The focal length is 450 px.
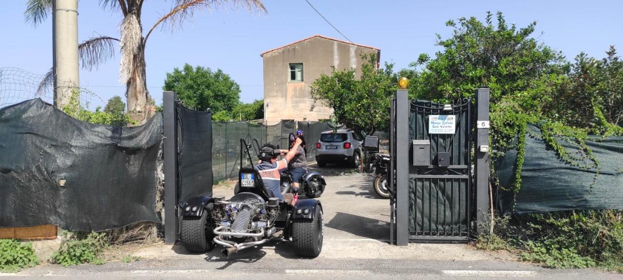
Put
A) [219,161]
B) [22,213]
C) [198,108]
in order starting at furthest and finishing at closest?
[198,108] > [219,161] > [22,213]

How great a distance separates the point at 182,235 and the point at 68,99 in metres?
2.83

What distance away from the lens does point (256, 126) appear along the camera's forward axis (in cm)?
1590

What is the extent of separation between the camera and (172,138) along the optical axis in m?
6.47

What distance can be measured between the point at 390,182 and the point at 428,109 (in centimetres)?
124

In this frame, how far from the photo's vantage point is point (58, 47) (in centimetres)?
728

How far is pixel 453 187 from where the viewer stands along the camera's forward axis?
6398mm

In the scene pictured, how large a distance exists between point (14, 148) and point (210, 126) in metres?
3.33

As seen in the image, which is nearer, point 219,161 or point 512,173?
point 512,173

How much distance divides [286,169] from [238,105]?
37.1 metres

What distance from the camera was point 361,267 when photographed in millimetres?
5551

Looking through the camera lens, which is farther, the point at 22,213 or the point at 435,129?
the point at 435,129

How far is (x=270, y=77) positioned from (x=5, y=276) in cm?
2684

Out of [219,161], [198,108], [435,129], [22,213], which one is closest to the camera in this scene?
[22,213]

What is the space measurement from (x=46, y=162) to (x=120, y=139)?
0.95 meters

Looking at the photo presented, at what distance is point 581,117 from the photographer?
270 inches

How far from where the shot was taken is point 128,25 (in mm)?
8727

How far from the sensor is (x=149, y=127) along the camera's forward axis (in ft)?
21.1

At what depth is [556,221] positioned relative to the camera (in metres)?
5.71

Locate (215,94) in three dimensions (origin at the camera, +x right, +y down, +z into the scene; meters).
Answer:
(-9.56, -4.55, 44.88)

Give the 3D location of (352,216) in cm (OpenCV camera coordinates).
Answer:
(80, 148, 874)

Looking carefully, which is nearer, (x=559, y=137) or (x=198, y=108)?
(x=559, y=137)

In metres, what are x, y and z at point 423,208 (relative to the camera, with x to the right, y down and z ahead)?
(1.61, 0.99, 6.48)
